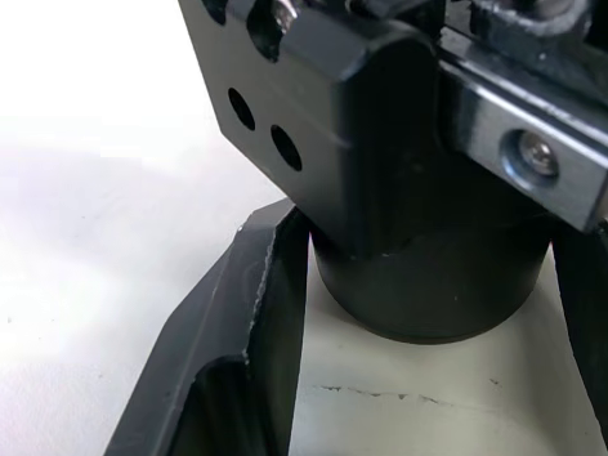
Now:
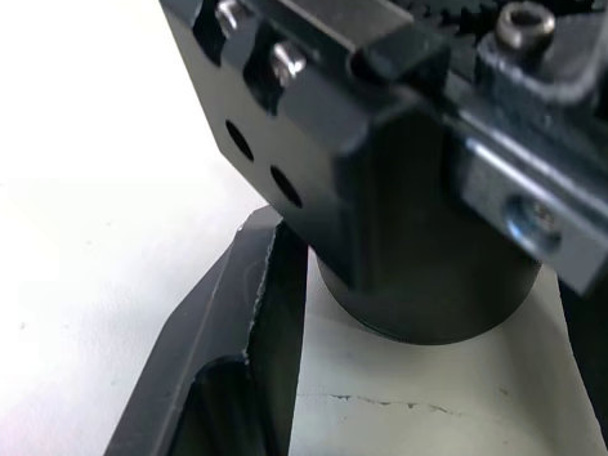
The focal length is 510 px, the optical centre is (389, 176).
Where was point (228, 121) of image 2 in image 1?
[231, 89]
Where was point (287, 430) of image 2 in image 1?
on the gripper
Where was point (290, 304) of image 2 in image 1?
on the gripper
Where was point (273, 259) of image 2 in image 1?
on the gripper
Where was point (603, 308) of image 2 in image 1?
on the gripper
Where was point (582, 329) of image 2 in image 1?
on the gripper
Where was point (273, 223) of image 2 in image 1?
on the gripper
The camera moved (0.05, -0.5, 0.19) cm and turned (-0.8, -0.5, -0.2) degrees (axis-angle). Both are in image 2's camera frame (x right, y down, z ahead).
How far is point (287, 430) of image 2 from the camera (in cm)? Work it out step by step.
In image 1: it moves with the camera, so can't triangulate
Depth by eye ≈ 7.0 cm
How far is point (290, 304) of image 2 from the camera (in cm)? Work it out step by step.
In image 1: it moves with the camera, so can't triangulate
Depth by eye ≈ 7.3 cm
